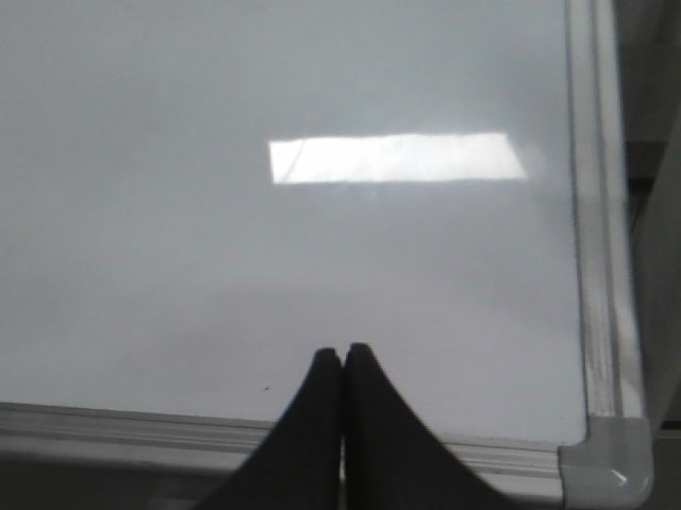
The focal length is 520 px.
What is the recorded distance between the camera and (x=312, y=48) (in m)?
0.250

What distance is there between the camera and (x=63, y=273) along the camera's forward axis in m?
0.224

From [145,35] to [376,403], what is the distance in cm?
23.5

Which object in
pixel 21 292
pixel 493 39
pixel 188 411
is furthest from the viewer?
pixel 493 39

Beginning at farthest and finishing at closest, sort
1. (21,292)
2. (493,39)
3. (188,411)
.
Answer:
(493,39) → (21,292) → (188,411)

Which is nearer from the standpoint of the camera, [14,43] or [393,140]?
[393,140]

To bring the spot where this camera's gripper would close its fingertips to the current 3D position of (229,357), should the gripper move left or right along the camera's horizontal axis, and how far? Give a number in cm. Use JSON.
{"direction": "left", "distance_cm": 4.7}

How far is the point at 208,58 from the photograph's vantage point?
0.251m

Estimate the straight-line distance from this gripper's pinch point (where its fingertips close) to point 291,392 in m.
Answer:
0.092

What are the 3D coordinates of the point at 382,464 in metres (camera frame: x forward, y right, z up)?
(0.070, 0.005, -0.030)

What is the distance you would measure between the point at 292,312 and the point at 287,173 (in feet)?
0.207

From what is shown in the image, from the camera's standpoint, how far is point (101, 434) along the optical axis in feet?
0.645

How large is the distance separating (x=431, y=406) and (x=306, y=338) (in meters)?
0.055

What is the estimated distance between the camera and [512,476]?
184mm

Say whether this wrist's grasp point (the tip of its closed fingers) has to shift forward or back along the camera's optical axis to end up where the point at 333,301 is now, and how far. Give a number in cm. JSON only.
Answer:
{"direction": "forward", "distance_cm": 9.7}

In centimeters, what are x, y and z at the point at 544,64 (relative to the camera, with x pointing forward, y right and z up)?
(24.0, 9.1, 8.2)

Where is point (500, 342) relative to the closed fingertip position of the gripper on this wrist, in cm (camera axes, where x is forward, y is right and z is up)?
(8.8, 6.1, -0.7)

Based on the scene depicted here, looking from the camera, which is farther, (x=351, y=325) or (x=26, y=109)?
(x=26, y=109)

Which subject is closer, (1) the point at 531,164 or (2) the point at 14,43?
(1) the point at 531,164

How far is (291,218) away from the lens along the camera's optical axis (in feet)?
0.744

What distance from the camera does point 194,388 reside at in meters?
0.205

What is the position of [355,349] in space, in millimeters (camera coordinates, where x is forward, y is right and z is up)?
(112, 2, -23)

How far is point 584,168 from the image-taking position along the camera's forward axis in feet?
0.733

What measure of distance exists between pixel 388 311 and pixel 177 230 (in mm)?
98

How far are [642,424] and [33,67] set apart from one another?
0.304m

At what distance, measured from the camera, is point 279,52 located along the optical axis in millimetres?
250

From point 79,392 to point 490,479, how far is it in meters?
0.159
